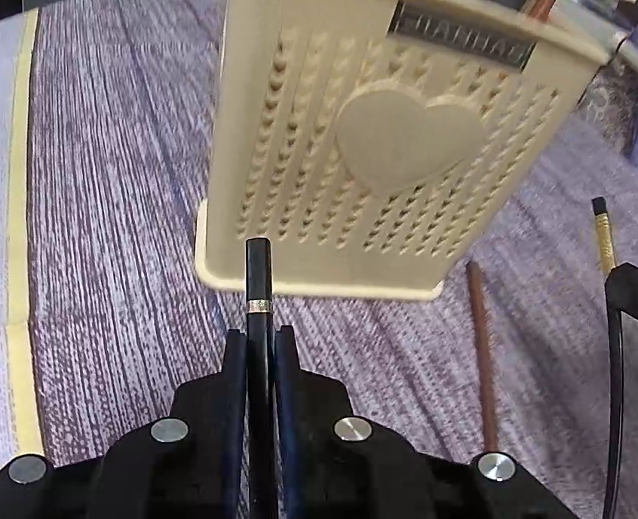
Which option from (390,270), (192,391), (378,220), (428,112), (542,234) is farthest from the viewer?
(542,234)

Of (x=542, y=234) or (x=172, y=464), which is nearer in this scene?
(x=172, y=464)

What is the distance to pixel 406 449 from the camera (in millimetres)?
77

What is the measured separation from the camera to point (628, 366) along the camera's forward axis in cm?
25.6

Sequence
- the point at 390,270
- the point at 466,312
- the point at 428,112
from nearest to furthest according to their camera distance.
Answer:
1. the point at 428,112
2. the point at 390,270
3. the point at 466,312

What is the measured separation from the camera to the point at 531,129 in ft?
0.525

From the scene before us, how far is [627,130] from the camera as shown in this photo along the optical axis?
69.8 centimetres

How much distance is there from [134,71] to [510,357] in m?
0.320

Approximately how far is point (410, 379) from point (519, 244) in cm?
14.6

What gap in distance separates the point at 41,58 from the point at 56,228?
0.183 metres

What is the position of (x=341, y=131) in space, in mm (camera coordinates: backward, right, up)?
(-150, 8, 42)

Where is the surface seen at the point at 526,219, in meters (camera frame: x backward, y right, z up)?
(-0.322, 0.156, 0.027)

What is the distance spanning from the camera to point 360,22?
0.393ft

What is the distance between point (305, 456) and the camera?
0.077 meters

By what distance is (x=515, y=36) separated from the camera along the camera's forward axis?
0.417 ft

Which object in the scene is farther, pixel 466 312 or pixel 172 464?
pixel 466 312

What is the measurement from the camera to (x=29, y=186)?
0.713 ft

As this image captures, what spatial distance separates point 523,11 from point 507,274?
16.2cm

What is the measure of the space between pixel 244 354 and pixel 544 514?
0.246 feet

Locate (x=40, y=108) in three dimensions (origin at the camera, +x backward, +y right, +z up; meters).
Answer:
(-0.256, -0.185, 0.100)

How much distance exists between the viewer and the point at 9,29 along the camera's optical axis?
31.2cm

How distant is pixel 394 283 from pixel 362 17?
0.465 feet

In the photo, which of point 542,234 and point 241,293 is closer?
point 241,293
